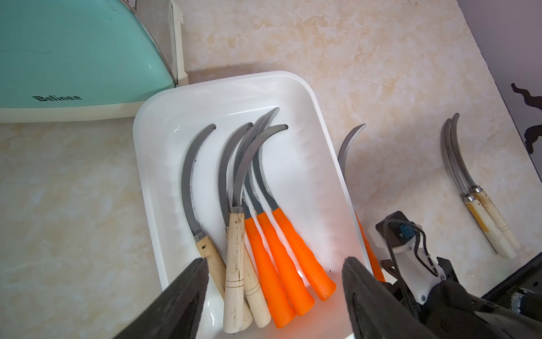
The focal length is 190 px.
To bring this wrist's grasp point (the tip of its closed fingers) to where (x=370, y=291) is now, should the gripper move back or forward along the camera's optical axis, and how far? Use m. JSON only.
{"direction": "back", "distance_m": 0.024}

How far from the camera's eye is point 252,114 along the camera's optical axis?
32.6 centimetres

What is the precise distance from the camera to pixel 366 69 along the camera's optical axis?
16.02 inches

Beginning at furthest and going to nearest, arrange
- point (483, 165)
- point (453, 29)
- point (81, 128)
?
point (453, 29) > point (483, 165) > point (81, 128)

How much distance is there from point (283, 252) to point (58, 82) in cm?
33.2

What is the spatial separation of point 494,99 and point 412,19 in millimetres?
282

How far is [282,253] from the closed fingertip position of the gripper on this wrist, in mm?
204

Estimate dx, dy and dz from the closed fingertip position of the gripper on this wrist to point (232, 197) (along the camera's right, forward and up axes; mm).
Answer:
(-63, 197, -1)

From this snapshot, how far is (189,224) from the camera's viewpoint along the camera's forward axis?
0.271 meters

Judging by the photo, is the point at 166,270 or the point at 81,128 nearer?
the point at 166,270

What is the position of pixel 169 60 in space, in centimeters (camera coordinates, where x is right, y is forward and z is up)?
(-13.3, 24.4, 12.2)

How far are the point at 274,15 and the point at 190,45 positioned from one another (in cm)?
17.7

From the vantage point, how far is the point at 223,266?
0.265 metres

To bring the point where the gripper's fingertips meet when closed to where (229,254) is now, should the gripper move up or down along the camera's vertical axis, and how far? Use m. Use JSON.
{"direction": "down", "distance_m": 0.062}

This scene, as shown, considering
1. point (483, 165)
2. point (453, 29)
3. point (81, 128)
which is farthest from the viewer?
point (453, 29)

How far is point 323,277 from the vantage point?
0.944 feet

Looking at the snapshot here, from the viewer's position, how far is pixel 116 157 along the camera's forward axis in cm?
27.8

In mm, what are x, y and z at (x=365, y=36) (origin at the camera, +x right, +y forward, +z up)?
(206, 422, 263)

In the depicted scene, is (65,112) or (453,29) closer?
(65,112)

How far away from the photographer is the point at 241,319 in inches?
8.91

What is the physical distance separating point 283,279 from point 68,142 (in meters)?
0.357

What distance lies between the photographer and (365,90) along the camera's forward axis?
0.396 metres

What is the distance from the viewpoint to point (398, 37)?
44.3 centimetres

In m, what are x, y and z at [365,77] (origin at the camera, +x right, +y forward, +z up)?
(0.198, 0.402, 0.167)

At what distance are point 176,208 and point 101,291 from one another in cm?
13.3

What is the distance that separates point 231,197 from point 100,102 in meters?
0.208

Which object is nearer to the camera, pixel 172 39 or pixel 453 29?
pixel 172 39
